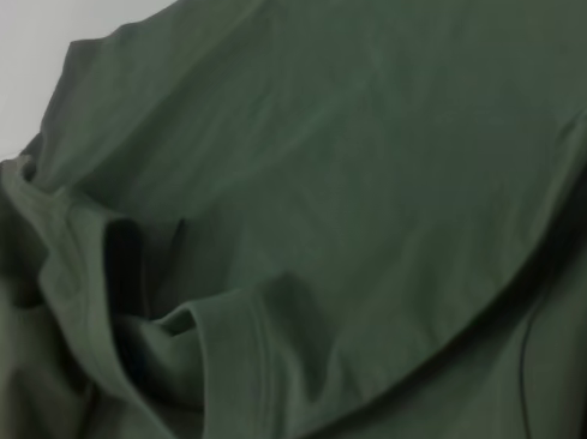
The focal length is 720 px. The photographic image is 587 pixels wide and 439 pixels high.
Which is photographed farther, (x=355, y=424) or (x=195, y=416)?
(x=195, y=416)

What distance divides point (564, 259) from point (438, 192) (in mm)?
72

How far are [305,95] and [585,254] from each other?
215mm

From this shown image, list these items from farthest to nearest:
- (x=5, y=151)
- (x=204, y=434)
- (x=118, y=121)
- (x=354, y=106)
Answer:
(x=5, y=151) > (x=118, y=121) > (x=354, y=106) > (x=204, y=434)

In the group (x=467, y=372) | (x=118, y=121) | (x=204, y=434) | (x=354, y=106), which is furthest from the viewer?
(x=118, y=121)

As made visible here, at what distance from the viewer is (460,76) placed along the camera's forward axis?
351 millimetres

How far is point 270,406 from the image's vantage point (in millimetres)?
295

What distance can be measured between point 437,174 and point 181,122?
224 millimetres

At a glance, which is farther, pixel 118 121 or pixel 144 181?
pixel 118 121

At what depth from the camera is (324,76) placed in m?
0.424

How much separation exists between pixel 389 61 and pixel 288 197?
9.5 cm

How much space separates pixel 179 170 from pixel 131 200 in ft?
0.121

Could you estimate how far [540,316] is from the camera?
0.808ft

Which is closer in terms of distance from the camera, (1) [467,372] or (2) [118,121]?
(1) [467,372]

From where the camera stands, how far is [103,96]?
595 mm

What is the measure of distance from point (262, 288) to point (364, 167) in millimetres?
77

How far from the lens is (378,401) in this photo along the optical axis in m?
0.265

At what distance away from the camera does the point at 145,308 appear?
0.384 m

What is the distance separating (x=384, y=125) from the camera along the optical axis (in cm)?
36.3

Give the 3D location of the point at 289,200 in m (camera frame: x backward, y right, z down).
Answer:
(-0.369, -0.002, -0.009)

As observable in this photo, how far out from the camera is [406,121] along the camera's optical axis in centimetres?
35.4

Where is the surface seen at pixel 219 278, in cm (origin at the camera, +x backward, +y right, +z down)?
(-36.4, -3.7, 3.0)

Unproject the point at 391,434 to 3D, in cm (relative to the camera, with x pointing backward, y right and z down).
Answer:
(-25.4, 3.5, 7.6)
